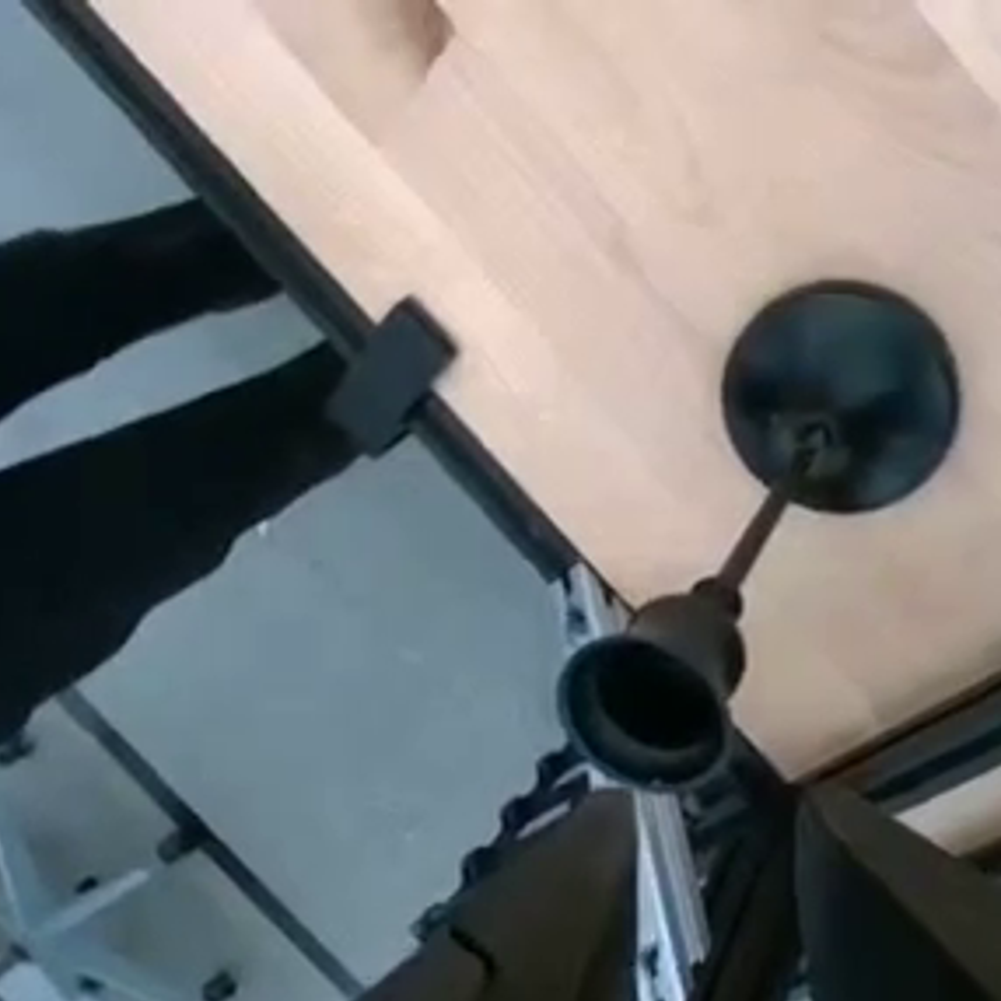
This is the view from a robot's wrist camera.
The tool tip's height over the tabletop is 23.3 cm.
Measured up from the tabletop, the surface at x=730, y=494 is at 0.0 cm.
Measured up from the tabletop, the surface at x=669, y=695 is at 15.3 cm.
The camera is 31.2 cm above the tabletop.
